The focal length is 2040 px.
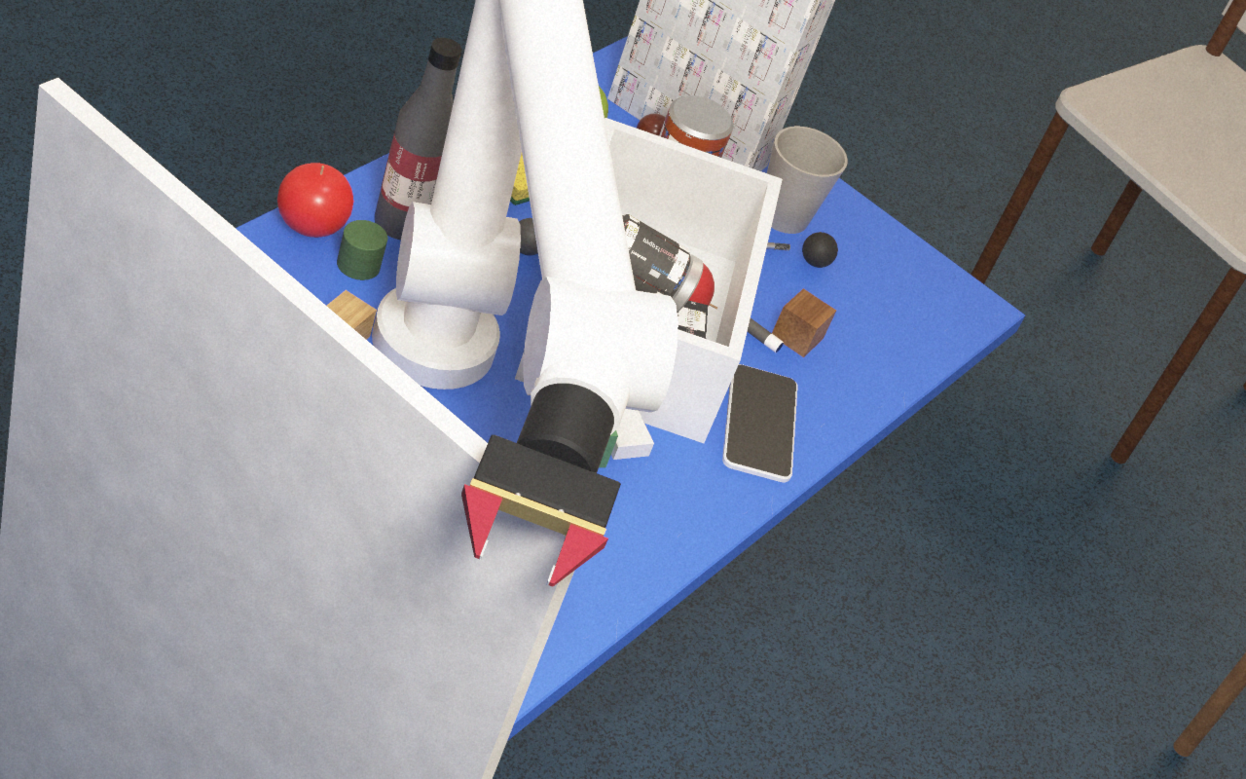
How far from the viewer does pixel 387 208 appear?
211.6 centimetres

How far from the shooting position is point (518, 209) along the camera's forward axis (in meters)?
2.22

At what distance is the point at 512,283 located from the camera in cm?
192.7

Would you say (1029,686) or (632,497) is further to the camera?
(1029,686)

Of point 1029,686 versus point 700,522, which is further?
point 1029,686

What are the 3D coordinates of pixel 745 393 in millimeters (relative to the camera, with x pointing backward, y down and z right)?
(-2102, 4, 126)

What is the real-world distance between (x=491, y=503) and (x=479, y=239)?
0.47 m

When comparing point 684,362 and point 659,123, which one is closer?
point 684,362

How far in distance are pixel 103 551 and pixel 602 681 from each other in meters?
0.93

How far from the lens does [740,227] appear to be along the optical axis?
7.288 ft

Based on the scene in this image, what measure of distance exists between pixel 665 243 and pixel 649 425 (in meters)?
0.18

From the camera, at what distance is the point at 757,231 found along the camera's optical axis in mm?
2112

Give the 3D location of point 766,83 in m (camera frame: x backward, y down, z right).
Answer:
(-2.263, -0.339, 0.159)

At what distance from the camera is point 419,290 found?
1.92 meters

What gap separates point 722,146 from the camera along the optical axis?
2245 mm

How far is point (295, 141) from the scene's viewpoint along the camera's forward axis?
336.4 cm

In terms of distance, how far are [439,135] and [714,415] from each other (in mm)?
392
